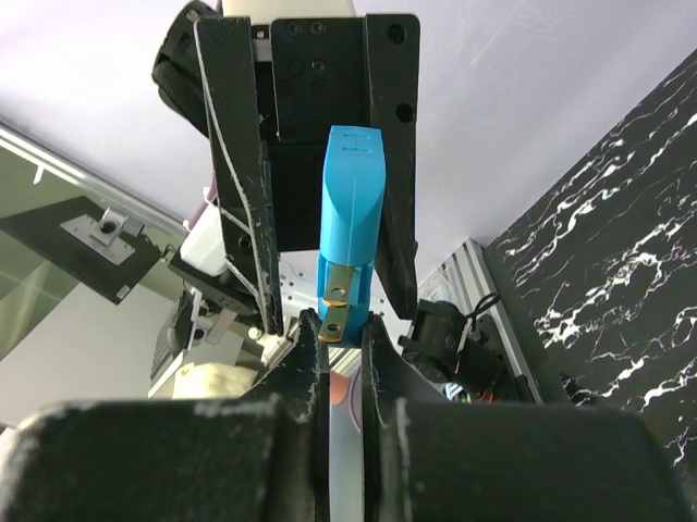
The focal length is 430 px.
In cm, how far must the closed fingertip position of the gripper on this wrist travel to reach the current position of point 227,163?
7.2

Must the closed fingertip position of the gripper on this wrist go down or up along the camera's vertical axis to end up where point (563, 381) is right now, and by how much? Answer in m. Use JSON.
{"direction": "down", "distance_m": 0.111}

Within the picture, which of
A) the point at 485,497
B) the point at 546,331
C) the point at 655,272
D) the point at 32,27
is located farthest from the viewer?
the point at 32,27

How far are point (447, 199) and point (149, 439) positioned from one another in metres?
0.78

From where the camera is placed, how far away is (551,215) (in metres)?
0.64

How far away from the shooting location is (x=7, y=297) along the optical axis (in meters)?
2.95

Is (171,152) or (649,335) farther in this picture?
(171,152)

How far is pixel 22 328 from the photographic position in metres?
2.93

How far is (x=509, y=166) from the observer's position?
0.73 meters

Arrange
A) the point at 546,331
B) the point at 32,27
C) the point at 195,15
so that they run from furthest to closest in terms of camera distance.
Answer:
the point at 32,27 → the point at 546,331 → the point at 195,15

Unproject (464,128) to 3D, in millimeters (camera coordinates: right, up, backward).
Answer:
(184, 225, -699)

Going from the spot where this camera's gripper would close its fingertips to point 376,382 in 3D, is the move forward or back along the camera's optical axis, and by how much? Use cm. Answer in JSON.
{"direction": "back", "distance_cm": 6.4}

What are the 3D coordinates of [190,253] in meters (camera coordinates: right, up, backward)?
(-0.182, 0.013, -0.477)

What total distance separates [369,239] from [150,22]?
2.233 feet

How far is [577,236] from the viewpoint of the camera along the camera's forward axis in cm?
57.4

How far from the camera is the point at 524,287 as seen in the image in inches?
24.10

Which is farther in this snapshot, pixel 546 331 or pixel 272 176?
pixel 546 331

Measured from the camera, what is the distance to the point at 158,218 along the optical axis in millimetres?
792

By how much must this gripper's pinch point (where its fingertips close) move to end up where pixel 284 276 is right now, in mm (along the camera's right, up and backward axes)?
(-84, 5, -391)

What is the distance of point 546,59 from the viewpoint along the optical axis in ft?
2.08

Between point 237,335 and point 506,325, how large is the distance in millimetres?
2486

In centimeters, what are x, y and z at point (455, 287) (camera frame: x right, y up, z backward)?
(18.5, -4.0, -76.8)

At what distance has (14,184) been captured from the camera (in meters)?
1.91

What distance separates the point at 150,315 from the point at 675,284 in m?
2.48

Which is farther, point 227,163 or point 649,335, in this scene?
point 649,335

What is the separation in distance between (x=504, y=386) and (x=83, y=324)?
224.2 cm

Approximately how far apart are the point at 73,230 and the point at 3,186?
1635 millimetres
